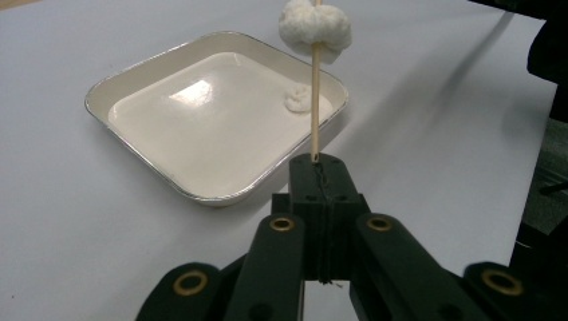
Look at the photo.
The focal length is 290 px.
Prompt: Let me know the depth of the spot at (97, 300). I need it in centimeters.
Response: It's about 13cm away.

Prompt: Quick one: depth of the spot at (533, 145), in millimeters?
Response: Close to 221mm.

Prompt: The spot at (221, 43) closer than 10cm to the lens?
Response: No.

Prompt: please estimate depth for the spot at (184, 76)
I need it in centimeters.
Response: I'd estimate 25cm.

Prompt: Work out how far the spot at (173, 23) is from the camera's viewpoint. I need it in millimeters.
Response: It's roughly 319mm from the lens.

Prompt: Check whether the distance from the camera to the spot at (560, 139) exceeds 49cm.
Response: Yes.

